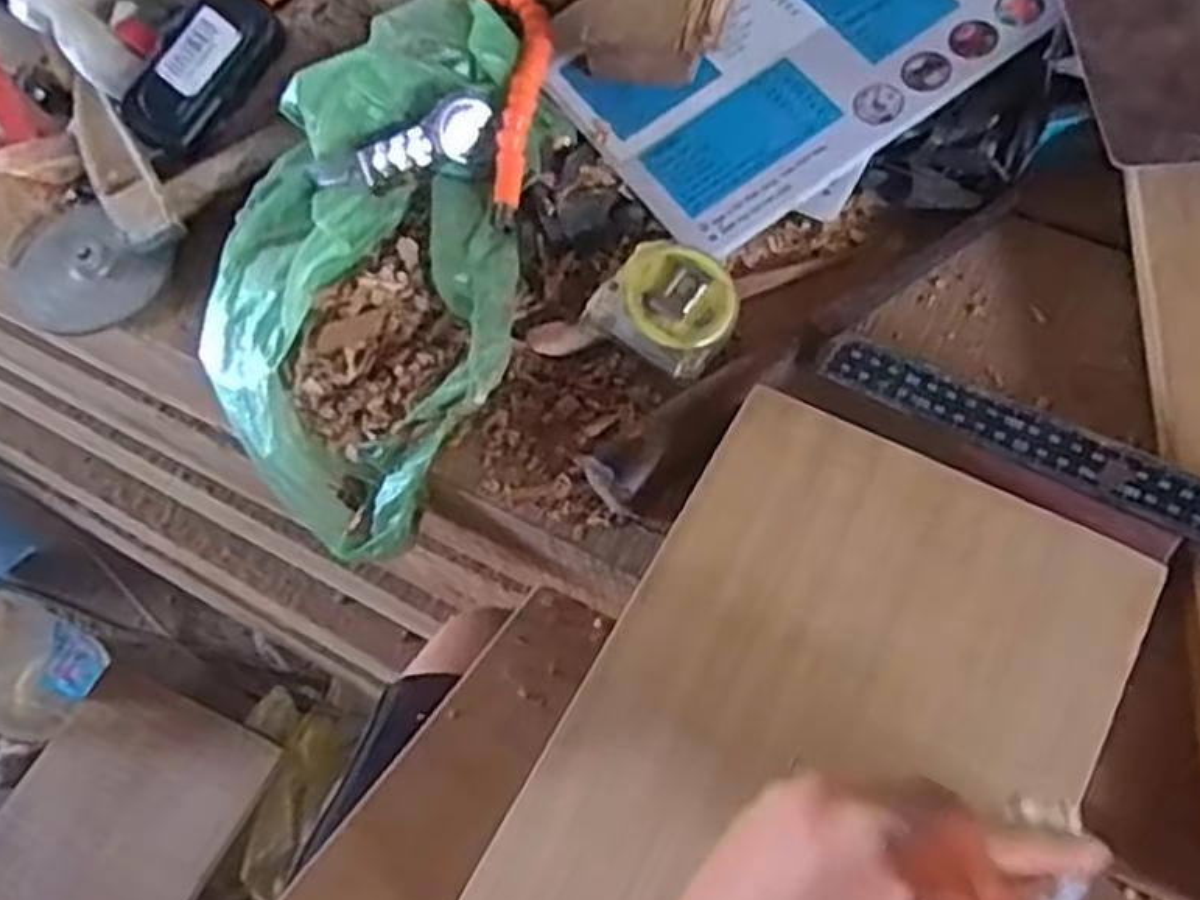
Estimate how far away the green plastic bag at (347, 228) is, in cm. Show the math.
Opposite edges: (485, 3), (284, 512)
Physical span ≈ 29.2 cm
Apparent span = sqrt((485 - 284)^2 + (512 - 3)^2) = 547 px
Focal length ≈ 1000 px
Depth = focal length * physical span / apparent span = 1000 * 29.2 / 547 = 53.4 cm
